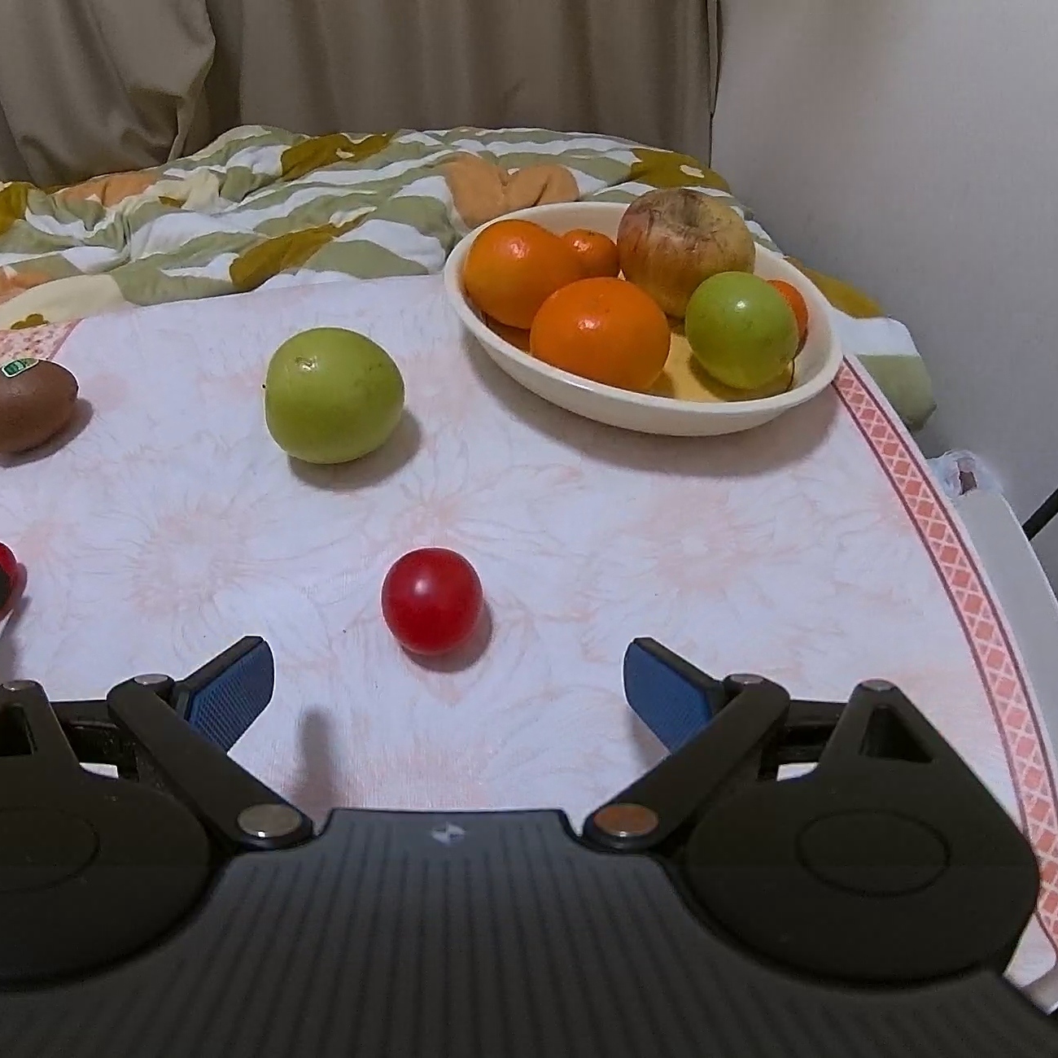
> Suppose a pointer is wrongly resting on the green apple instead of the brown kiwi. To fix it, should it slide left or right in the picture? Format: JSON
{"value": "left"}
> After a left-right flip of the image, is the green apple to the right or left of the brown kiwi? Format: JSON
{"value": "left"}
